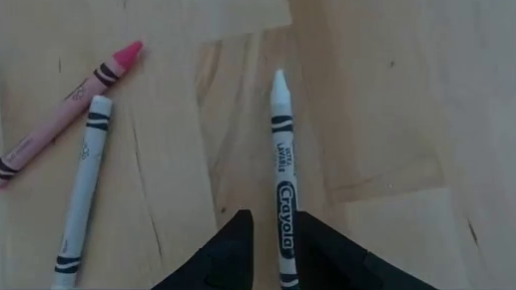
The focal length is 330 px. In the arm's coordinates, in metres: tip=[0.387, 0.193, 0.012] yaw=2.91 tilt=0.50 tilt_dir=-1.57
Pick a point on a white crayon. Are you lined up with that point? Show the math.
White crayon: at (283, 214)
Where the gripper would land: (277, 219)
Offset right in the image ≈ 0.002 m
Offset up in the image ≈ 0.003 m
Image right, in the arm's axes = (cos(yaw), sin(yaw)) = (cos(2.91), sin(2.91)) = (-0.973, 0.230)
Image up, in the arm's axes = (-sin(yaw), cos(yaw)) = (-0.230, -0.973)
Move = offset right × image right + offset up × image up = 0.002 × (-0.973, 0.230) + 0.003 × (-0.230, -0.973) = (-0.003, -0.002) m
Goal = tip + move = (0.387, 0.193) + (-0.003, -0.002) = (0.384, 0.191) m
Distance to move = √((-0.003)² + (-0.002)²) = 0.004 m
Lined up (within 0.02 m)? 0.004 < 0.02, so yes
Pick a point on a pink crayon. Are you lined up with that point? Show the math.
Pink crayon: at (58, 115)
Where the gripper would land: (277, 219)
Offset right in the image ≈ -0.095 m
Offset up in the image ≈ 0.045 m
Image right, in the arm's axes = (cos(yaw), sin(yaw)) = (cos(2.91), sin(2.91)) = (-0.973, 0.230)
Image up, in the arm's axes = (-sin(yaw), cos(yaw)) = (-0.230, -0.973)
Move = offset right × image right + offset up × image up = -0.095 × (-0.973, 0.230) + 0.045 × (-0.230, -0.973) = (0.082, -0.066) m
Goal = tip + move = (0.387, 0.193) + (0.082, -0.066) = (0.469, 0.127) m
Distance to move = √(0.082² + (-0.066)²) = 0.105 m
Lined up (within 0.02 m)? 0.105 ≥ 0.02, so no
